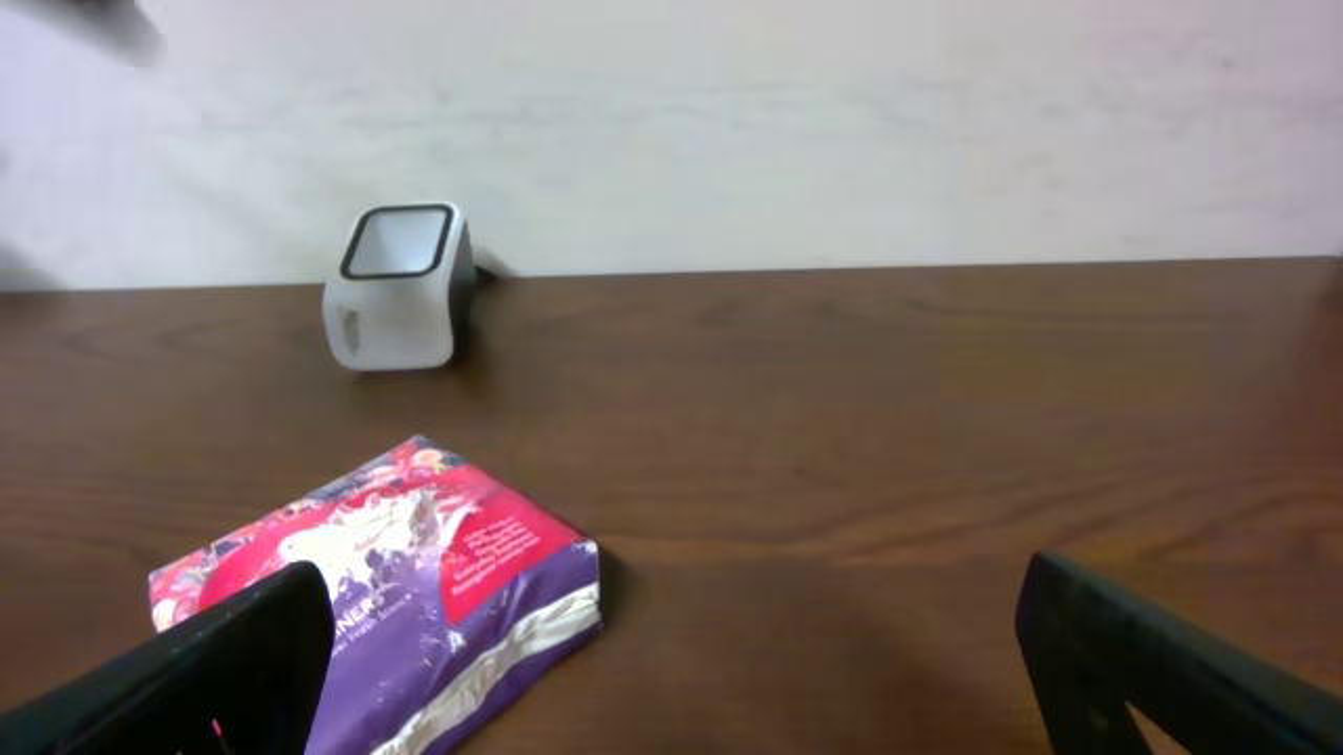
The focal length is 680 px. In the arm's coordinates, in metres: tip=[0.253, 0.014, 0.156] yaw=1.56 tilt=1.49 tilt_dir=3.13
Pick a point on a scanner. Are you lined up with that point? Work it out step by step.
Scanner: at (401, 284)
Going straight down, the gripper lands: below the image
Error right in the image ≈ -0.186 m
Error up in the image ≈ 0.365 m
Image right, in the arm's axes = (cos(yaw), sin(yaw)) = (cos(1.56), sin(1.56)) = (0.011, 1.000)
Image up, in the arm's axes = (-sin(yaw), cos(yaw)) = (-1.000, 0.011)
Move = error right * image right + error up * image up = -0.186 * (0.011, 1.000) + 0.365 * (-1.000, 0.011) = (-0.367, -0.182) m
Target = tip + move = (0.253, 0.014) + (-0.367, -0.182) = (-0.114, -0.168) m
Length of the move = sqrt((-0.367)^2 + (-0.182)^2) = 0.410 m
Lined up (within 0.02 m)? 0.410 >= 0.02, so no
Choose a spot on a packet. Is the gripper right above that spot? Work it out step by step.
Packet: at (380, 577)
Going straight down, the gripper lands: below the image
Error right in the image ≈ -0.104 m
Error up in the image ≈ 0.103 m
Image right, in the arm's axes = (cos(yaw), sin(yaw)) = (cos(1.56), sin(1.56)) = (0.011, 1.000)
Image up, in the arm's axes = (-sin(yaw), cos(yaw)) = (-1.000, 0.011)
Move = error right * image right + error up * image up = -0.104 * (0.011, 1.000) + 0.103 * (-1.000, 0.011) = (-0.104, -0.103) m
Target = tip + move = (0.253, 0.014) + (-0.104, -0.103) = (0.149, -0.089) m
Length of the move = sqrt((-0.104)^2 + (-0.103)^2) = 0.146 m
Lined up (within 0.02 m)? 0.146 >= 0.02, so no
